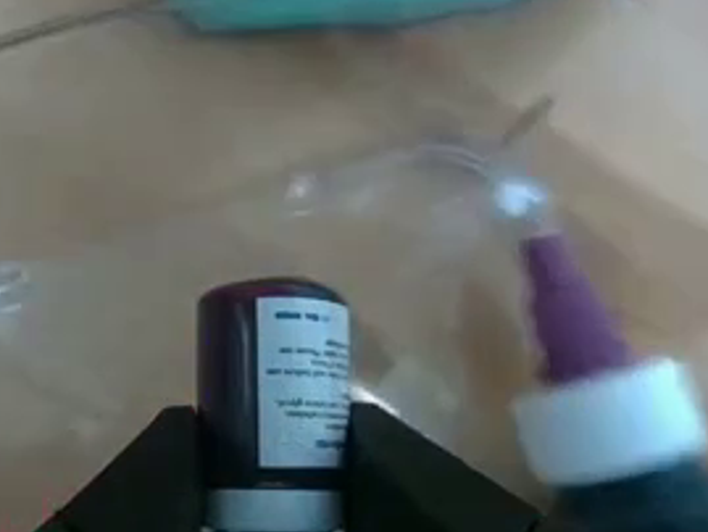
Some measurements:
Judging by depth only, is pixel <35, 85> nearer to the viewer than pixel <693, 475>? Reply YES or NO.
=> NO
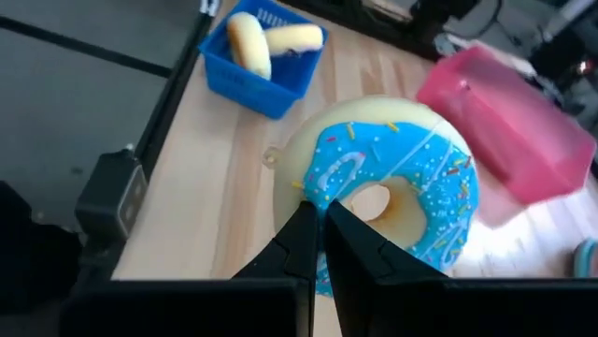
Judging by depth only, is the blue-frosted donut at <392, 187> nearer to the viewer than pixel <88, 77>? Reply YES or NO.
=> YES
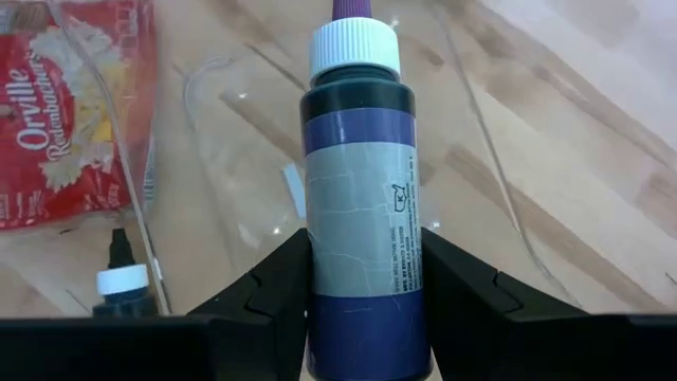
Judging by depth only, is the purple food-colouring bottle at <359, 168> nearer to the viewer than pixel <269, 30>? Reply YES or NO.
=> YES
